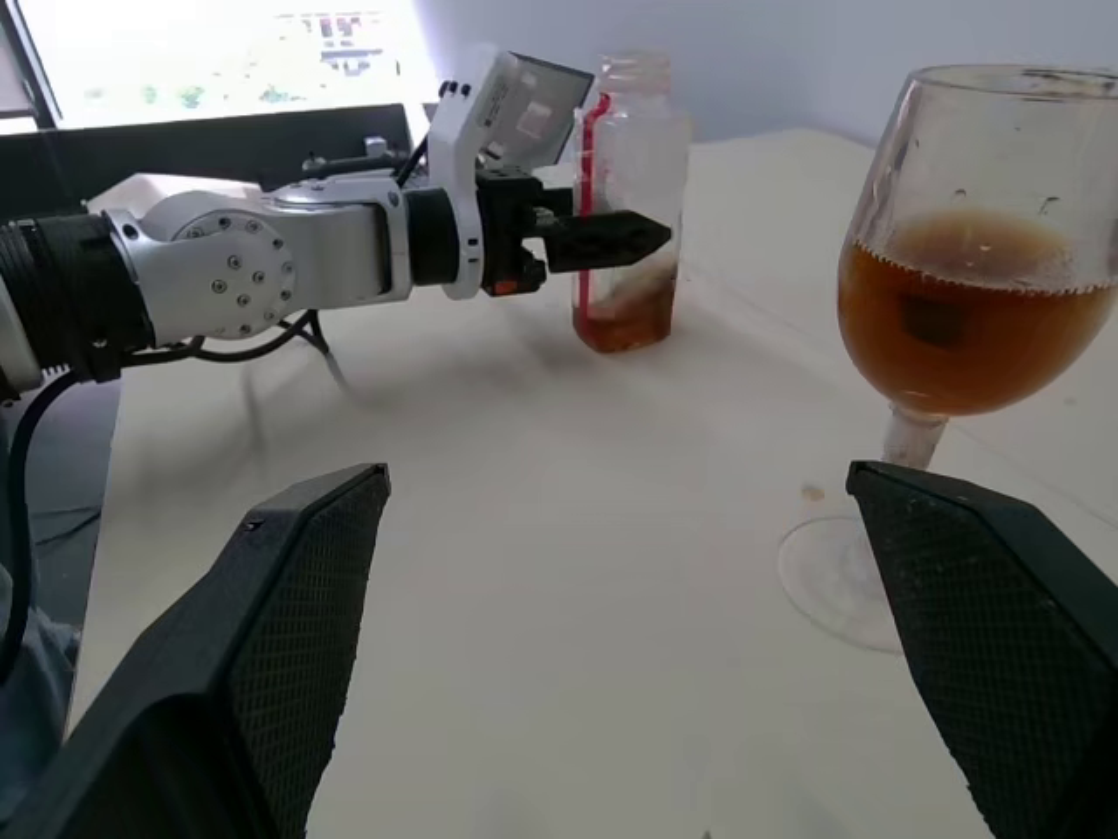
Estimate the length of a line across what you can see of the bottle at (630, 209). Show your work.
True size ≈ 15.0 cm
Endpoints: (626, 349), (635, 54)
Size in the image = sqrt((635 - 626)^2 + (349 - 54)^2) = 295 px
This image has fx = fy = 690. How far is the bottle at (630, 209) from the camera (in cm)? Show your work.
Distance = focal length * true size / size in the image = 690 * 15.0 / 295 = 35.1 cm
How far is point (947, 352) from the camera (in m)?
0.178
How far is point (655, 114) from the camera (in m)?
0.333
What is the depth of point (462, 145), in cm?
30.9
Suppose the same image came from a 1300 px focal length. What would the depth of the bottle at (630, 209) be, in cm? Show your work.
Distance = focal length * true size / size in the image = 1300 * 15.0 / 295 = 66.1 cm
